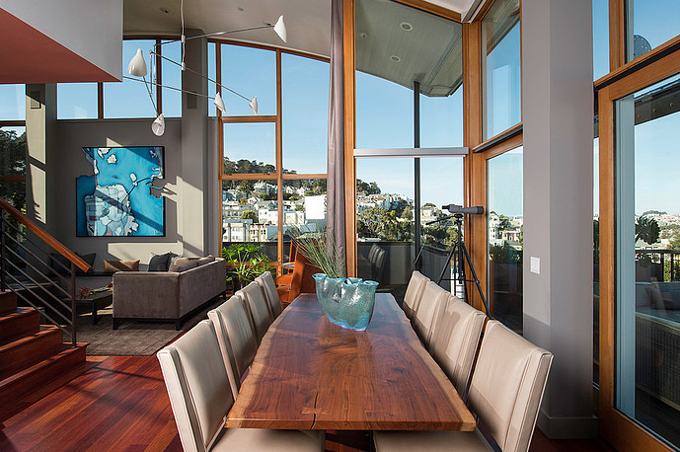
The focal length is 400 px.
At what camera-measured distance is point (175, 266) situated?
541 cm

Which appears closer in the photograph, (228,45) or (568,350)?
(568,350)

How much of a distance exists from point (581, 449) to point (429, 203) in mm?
2513

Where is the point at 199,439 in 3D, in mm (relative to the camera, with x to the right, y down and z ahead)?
(-487, 741, 1397)

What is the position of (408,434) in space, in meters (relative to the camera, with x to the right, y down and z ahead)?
(0.27, 0.83, 1.63)

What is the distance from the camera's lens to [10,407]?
2.80 metres

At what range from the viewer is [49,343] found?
344 centimetres

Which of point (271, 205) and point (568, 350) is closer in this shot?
point (568, 350)

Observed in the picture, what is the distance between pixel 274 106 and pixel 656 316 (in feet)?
21.9

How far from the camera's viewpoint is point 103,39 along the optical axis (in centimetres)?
241

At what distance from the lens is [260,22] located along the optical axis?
6.57m

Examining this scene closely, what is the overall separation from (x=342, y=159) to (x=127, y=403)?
112 inches

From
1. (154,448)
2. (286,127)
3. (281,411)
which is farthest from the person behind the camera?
(286,127)

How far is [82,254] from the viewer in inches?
297

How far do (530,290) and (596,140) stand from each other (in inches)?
39.8

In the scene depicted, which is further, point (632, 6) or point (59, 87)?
point (59, 87)

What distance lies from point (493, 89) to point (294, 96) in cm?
452

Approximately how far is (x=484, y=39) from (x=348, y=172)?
6.04ft

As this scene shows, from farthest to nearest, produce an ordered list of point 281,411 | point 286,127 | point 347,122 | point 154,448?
1. point 286,127
2. point 347,122
3. point 154,448
4. point 281,411

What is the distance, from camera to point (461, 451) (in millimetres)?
1489

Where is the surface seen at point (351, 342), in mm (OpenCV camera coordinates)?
(59, 595, 2063)

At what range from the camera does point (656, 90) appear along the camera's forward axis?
1981 millimetres

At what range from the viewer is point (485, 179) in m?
3.98
